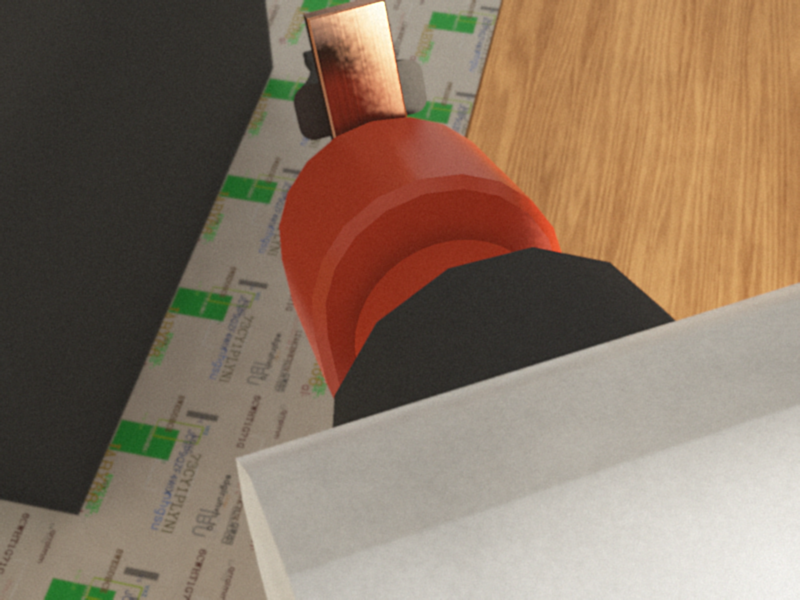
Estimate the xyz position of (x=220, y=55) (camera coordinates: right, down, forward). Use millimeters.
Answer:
(-213, -290, 1415)

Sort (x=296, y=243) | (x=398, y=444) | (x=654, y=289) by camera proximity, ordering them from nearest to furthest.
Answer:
(x=398, y=444), (x=296, y=243), (x=654, y=289)

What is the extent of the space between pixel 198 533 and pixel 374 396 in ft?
3.43

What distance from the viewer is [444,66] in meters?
1.65

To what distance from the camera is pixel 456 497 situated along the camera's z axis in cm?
13.8

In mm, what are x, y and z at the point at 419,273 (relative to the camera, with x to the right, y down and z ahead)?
(4, -5, 246)

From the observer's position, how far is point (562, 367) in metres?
0.17

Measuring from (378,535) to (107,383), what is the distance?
3.744 feet

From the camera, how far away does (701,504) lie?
0.445 feet

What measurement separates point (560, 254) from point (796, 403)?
7.9 centimetres

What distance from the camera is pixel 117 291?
121.8 cm

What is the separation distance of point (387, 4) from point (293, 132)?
295mm

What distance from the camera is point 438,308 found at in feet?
0.68

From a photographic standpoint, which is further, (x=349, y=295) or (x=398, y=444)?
(x=349, y=295)

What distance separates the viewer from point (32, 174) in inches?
38.97

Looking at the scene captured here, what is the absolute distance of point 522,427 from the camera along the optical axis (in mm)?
149

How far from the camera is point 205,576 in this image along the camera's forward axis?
1177 mm

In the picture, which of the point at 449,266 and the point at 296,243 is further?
the point at 296,243

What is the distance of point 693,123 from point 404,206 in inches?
15.72

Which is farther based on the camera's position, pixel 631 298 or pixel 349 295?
pixel 349 295

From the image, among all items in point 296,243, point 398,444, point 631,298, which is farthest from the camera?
point 296,243

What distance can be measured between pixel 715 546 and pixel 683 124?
50.9 centimetres

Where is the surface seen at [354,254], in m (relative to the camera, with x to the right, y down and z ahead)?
(-0.010, -0.010, 0.254)
